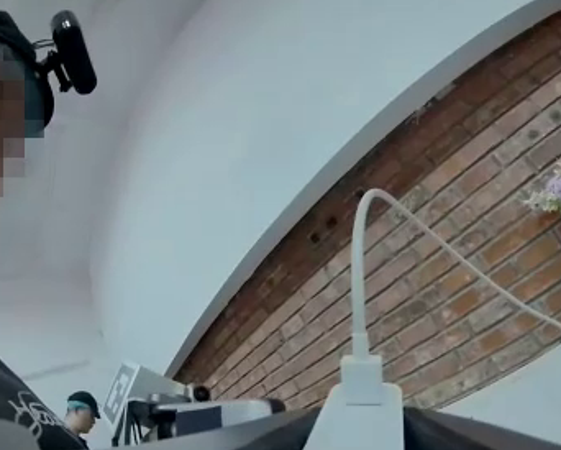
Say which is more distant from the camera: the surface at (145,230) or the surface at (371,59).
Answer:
surface at (145,230)
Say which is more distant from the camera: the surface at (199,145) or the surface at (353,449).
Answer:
surface at (199,145)
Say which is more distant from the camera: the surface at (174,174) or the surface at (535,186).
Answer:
surface at (174,174)
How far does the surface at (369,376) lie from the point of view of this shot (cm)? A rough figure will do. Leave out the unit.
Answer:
9
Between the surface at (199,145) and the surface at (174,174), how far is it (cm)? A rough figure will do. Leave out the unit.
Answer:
21
